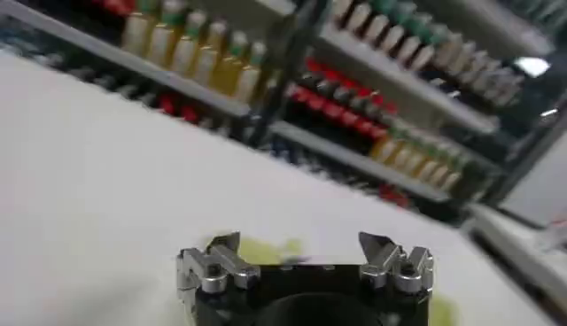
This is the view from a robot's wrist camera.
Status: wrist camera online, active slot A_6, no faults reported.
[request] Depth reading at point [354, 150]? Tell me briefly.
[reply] It's 1175 millimeters away.
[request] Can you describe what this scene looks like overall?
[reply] A gripper with metal fingers is at the bottom of the view, above a broad white surface with some blurry yellowish-green patches on it. Behind it, shelves hold rows of bottles and other items in amber, red, white and green. The picture is tilted and the background is blurry.
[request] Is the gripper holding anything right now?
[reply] Nothing that can be seen
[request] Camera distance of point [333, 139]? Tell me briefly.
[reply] Roughly 1141 millimeters from the viewpoint.
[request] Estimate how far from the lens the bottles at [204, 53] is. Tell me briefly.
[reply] Around 923 millimeters.
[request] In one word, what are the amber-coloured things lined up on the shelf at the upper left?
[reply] Bottles
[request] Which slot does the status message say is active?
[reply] The active slot is A_6.
